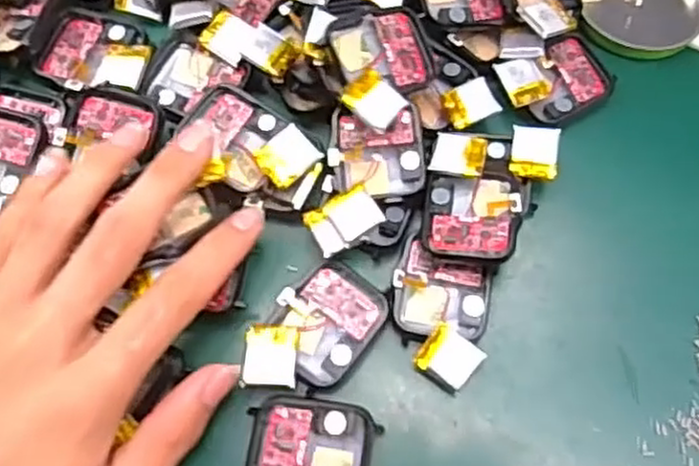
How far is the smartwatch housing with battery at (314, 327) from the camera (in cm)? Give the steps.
Endpoints: (347, 267), (246, 386)
Real size: about 6.0 cm
Size in the image = sqrt((347 - 246)^2 + (386 - 267)^2) = 156 px
Focal length: about 730 px
Depth = focal length * real size / size in the image = 730 * 6.0 / 156 = 28.1 cm
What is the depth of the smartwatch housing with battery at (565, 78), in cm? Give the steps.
Endpoints: (516, 108), (593, 51)
Real size: about 4.3 cm
Size in the image = sqrt((593 - 516)^2 + (108 - 51)^2) = 96 px
Depth = focal length * real size / size in the image = 730 * 4.3 / 96 = 32.7 cm
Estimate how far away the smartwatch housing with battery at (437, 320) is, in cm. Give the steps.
Endpoints: (412, 237), (457, 391)
Real size: about 6.3 cm
Size in the image = sqrt((457 - 412)^2 + (391 - 237)^2) = 160 px
Depth = focal length * real size / size in the image = 730 * 6.3 / 160 = 28.7 cm
